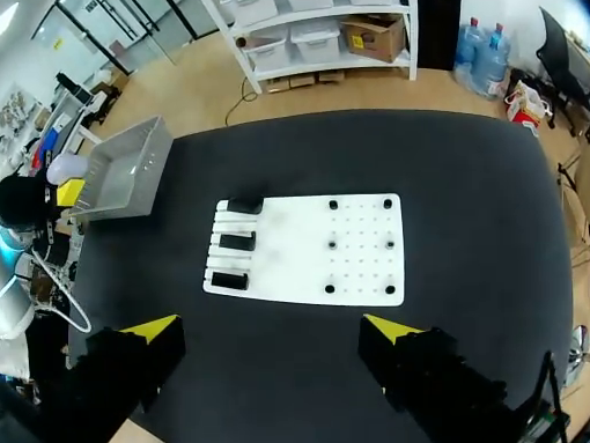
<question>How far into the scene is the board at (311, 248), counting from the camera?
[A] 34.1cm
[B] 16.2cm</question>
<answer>[A]</answer>
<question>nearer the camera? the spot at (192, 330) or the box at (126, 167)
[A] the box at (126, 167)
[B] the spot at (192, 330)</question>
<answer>[B]</answer>
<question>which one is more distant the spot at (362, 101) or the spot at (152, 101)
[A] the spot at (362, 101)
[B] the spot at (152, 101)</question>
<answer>[B]</answer>
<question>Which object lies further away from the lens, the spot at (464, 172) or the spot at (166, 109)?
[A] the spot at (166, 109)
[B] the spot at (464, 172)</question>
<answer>[A]</answer>
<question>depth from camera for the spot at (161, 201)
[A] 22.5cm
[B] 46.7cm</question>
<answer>[B]</answer>
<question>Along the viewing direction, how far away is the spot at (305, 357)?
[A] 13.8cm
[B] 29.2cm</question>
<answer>[B]</answer>
